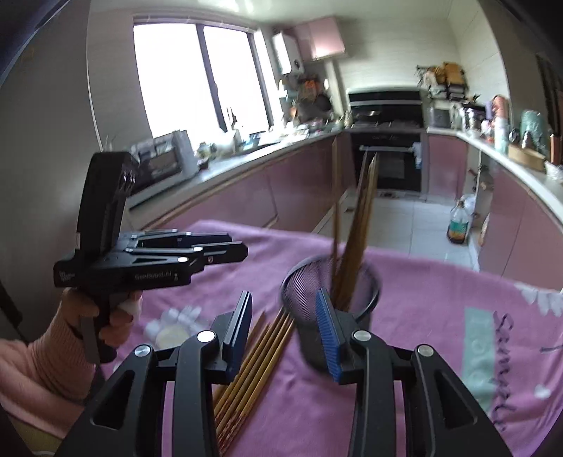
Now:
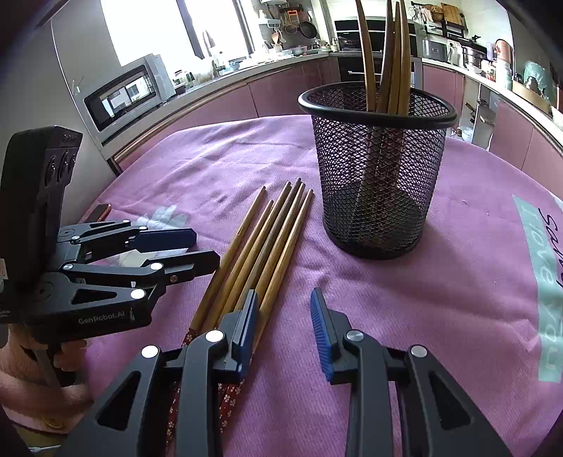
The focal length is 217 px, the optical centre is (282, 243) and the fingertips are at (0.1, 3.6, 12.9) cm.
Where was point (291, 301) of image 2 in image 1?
[272, 391]
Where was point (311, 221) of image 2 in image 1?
[291, 343]
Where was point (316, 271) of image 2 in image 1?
[289, 375]
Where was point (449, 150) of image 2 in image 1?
[413, 273]
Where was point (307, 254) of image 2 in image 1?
[285, 365]
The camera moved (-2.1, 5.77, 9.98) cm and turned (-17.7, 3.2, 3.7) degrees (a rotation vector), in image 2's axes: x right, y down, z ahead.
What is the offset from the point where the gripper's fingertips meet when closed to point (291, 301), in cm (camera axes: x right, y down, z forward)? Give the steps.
Match in image 1: (272, 391)
Lens distortion: large, but it has little effect on this depth
Without the rotation = (272, 391) rotated by (17.7, -3.2, -3.7) degrees = (268, 309)
Shift in x = 268 - 291 = -23 px
Pixels from centre = 268 - 282 = -14 px
Depth = (focal length * move right - pixels from centre * move ahead) / shift = (217 * (-2.1) - (-14) * 9.98) / (-23) = (-455.7 - (-139.72)) / (-23) = -315.98 / (-23) = 13.7 cm
Right of the camera = (x - centre x) * depth / focal length = (291 - 282) * 13.7 / 217 = 0.6 cm
Down from the camera = (y - centre y) * depth / focal length = (301 - 243) * 13.7 / 217 = 3.7 cm
Offset = (right, down, depth) - fingertips = (0.6, 3.7, 13.7) - (0.1, 3.6, 12.9) = (0.5, 0.1, 0.8) cm
Would closing now pinch that exact spot? maybe
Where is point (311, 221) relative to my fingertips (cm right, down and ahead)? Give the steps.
Match in image 1: (291, 343)
Lens distortion: too large to triangulate
Estimated depth ≈ 16.9 cm
Right of the camera = (x - centre x) * depth / focal length = (311 - 282) * 16.9 / 217 = 2.3 cm
Down from the camera = (y - centre y) * depth / focal length = (221 - 243) * 16.9 / 217 = -1.7 cm
Offset = (right, down, depth) - fingertips = (2.3, -1.7, 16.9) - (0.1, 3.6, 12.9) = (2.2, -5.3, 4.0) cm
Would closing now pinch that exact spot? no
